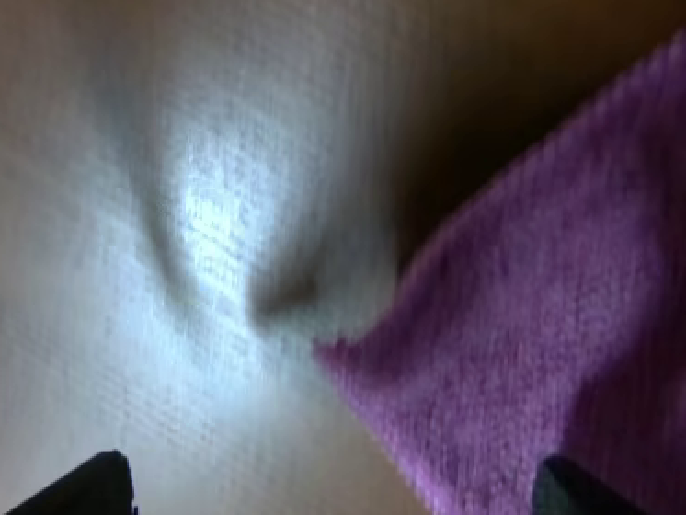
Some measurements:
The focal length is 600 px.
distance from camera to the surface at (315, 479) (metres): 0.127
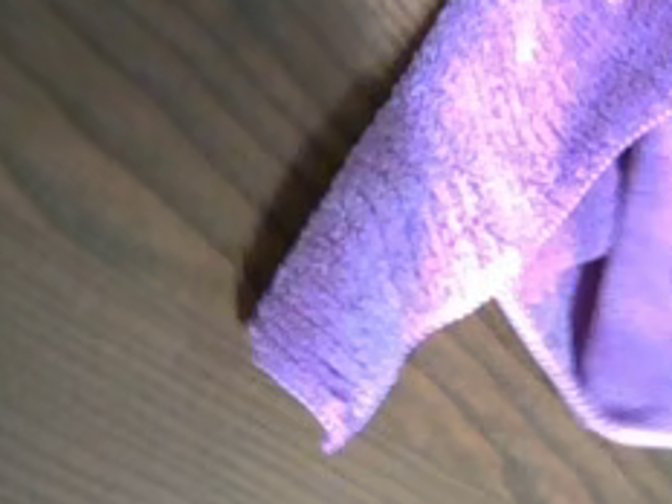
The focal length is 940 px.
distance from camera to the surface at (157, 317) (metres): 0.215
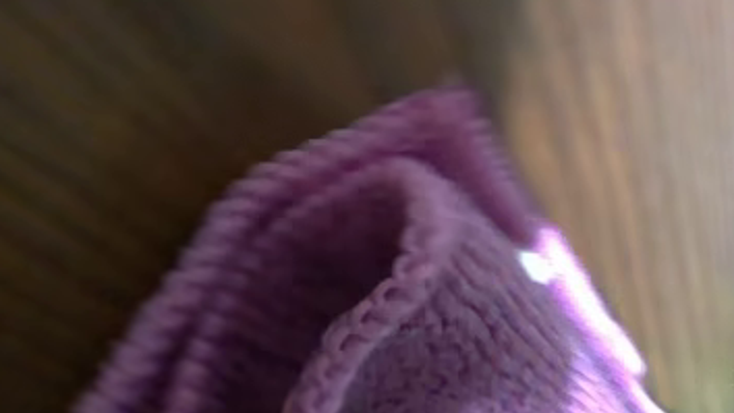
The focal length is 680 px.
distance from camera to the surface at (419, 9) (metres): 0.090
